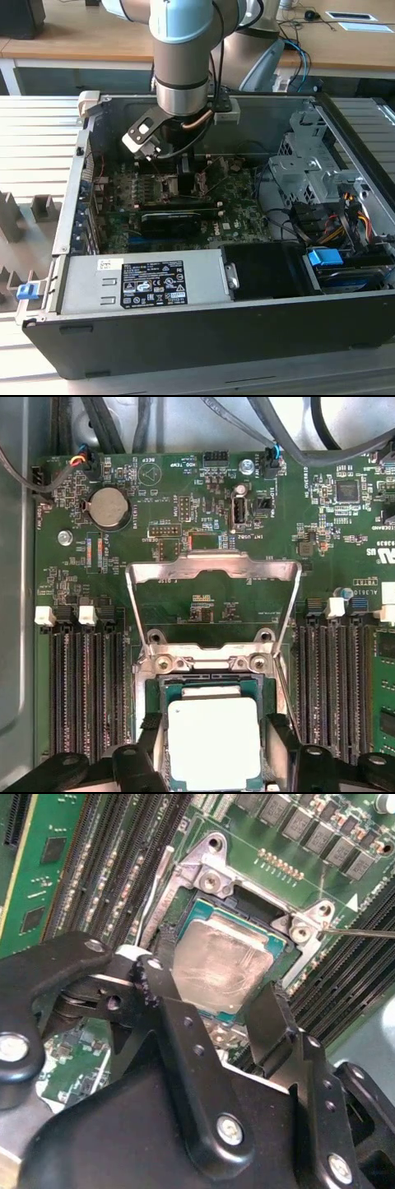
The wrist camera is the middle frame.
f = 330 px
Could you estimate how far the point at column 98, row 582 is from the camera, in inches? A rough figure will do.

7 in.

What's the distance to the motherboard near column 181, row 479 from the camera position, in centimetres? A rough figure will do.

17 cm.

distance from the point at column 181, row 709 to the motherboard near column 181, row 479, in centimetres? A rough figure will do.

12 cm.

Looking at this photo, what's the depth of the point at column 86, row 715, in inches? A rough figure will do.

6 in.

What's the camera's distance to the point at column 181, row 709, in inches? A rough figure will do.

6 in.

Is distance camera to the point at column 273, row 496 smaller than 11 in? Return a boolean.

True

